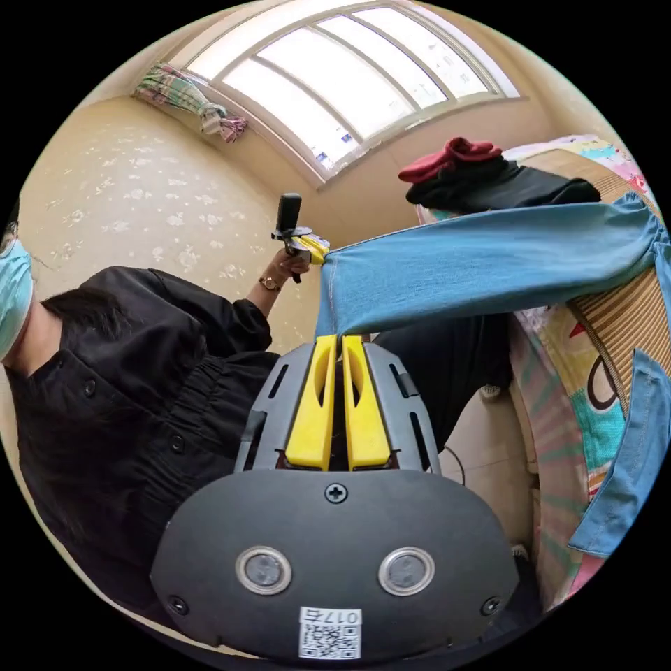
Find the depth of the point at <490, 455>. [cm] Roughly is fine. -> It's about 54 centimetres away.
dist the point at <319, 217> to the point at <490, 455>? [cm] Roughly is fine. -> It comes to 178 centimetres.
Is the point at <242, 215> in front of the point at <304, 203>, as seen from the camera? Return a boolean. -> true
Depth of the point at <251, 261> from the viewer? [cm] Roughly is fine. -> Close to 78 centimetres.
